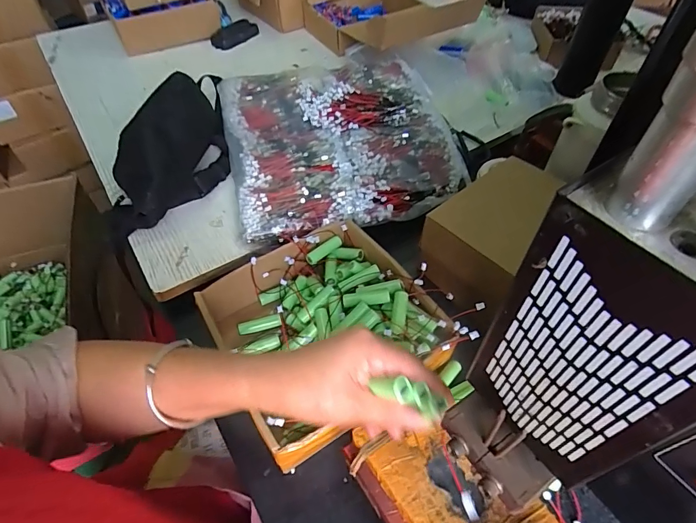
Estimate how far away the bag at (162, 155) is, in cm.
56.4
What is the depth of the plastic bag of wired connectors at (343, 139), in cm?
60.6
